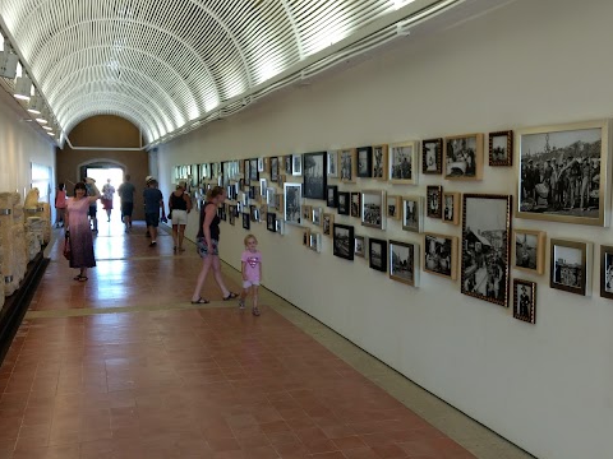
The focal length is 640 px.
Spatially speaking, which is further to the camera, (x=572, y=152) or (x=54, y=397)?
(x=54, y=397)

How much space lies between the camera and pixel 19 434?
551 cm

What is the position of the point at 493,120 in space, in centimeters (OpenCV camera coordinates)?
(156, -91, 538)

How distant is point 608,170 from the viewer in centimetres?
414

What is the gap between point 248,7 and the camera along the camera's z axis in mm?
10541

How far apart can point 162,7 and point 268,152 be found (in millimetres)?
3850

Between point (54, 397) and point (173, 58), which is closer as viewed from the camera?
point (54, 397)

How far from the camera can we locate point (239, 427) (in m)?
5.67

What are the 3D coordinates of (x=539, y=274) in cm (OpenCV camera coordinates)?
(174, 34, 482)

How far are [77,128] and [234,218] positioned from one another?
20.9m

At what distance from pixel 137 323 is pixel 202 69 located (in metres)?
7.68

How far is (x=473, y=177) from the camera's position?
556 centimetres

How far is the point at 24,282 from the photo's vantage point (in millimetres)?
11517

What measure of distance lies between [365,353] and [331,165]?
8.58ft

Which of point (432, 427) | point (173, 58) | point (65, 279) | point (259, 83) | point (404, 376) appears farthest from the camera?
point (173, 58)

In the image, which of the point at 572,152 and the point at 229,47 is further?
the point at 229,47

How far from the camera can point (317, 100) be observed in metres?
9.56

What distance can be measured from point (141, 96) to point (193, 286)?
14.0 m

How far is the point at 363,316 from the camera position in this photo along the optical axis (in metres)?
8.05

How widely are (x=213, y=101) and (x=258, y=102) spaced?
4366mm

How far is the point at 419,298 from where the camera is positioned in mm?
6656

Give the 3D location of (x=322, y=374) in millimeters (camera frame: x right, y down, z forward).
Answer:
(177, 1610, 7165)

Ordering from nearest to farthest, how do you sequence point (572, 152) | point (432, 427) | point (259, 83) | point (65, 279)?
point (572, 152) < point (432, 427) < point (259, 83) < point (65, 279)
